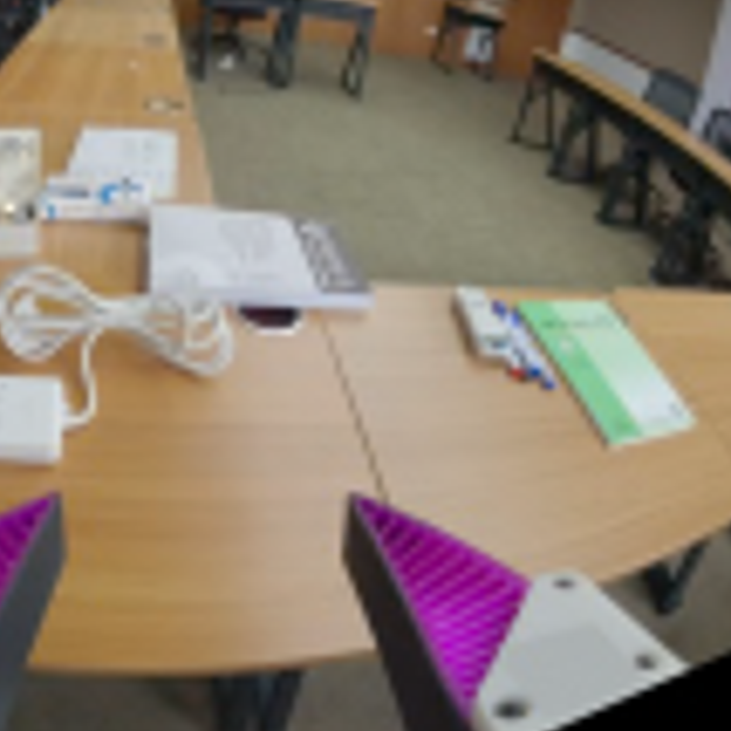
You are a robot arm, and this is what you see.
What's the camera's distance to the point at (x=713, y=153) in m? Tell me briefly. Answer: From the lens, the point at (x=713, y=153) is about 3.00 m away.
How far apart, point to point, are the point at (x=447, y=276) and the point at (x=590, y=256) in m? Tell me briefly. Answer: Measured point to point, the point at (x=447, y=276) and the point at (x=590, y=256) are 1.12 m apart.
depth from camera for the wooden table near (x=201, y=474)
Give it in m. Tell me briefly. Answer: The distance between the lens and the wooden table near (x=201, y=474) is 0.52 m.
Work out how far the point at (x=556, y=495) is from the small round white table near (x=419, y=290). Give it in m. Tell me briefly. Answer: I don't see any small round white table in this image.
